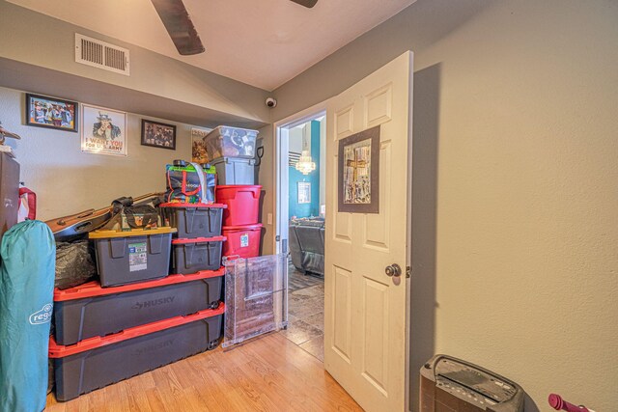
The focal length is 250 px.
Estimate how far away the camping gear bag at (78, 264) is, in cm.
175.3
